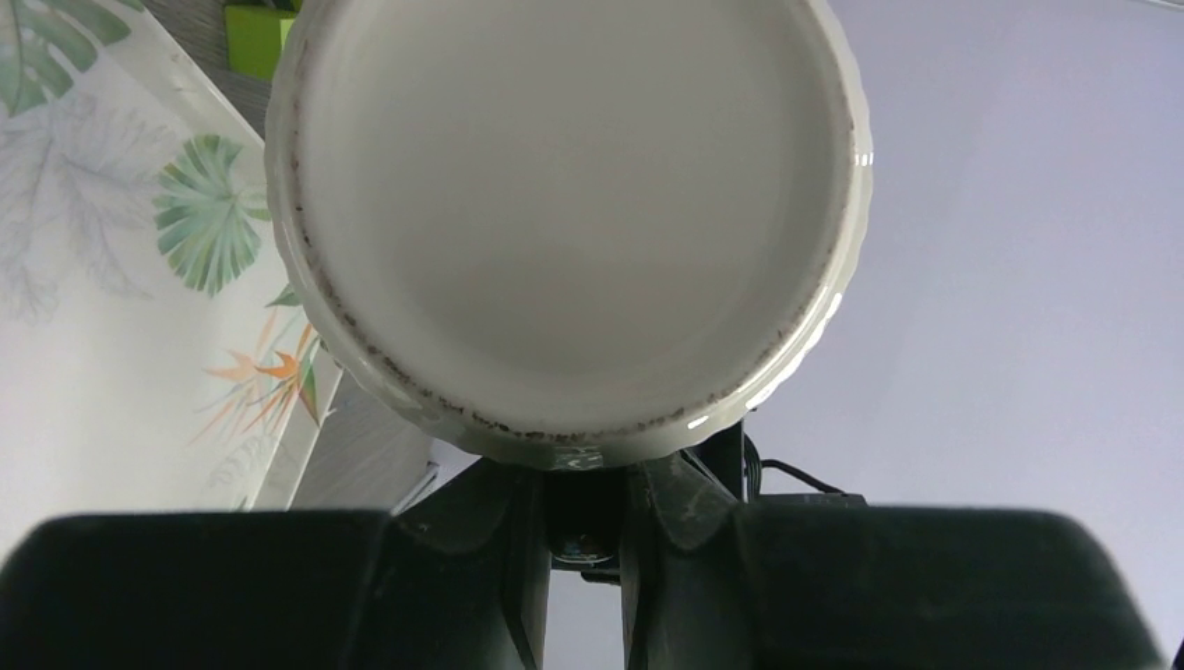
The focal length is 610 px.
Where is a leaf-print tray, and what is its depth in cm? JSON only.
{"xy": [171, 383], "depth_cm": 25.3}
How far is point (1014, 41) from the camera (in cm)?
62.2
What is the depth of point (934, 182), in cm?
64.8
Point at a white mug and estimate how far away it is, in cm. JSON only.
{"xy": [568, 170], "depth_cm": 7.8}
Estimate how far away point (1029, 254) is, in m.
0.651
